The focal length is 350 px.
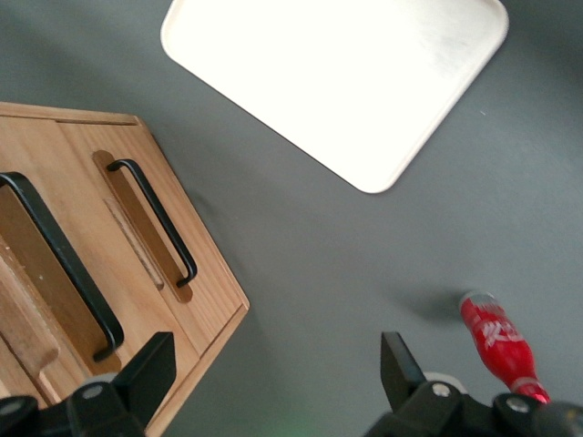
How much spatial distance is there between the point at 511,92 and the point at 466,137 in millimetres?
71

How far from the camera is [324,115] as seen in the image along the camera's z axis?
1.555 ft

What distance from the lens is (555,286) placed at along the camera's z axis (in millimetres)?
472

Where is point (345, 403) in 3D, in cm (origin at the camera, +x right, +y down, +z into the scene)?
(8.4, 31.1, 58.6)

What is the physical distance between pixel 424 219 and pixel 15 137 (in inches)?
18.64

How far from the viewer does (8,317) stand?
0.25 metres

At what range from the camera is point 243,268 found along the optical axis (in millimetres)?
560

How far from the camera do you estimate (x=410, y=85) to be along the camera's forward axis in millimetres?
445

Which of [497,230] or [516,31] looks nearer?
[516,31]

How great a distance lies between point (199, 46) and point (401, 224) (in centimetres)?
37.4

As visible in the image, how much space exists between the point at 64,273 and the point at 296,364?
403 millimetres

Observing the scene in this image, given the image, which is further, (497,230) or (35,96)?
(35,96)

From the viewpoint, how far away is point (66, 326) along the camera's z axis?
0.914 ft

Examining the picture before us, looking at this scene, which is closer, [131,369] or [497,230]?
[131,369]

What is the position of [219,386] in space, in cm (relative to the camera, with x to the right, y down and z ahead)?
(-13.7, 30.3, 63.0)

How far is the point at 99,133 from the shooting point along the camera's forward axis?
16.99 inches

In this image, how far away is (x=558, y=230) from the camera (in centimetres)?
45.4

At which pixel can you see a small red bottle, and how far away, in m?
(499, 343), 0.388 m
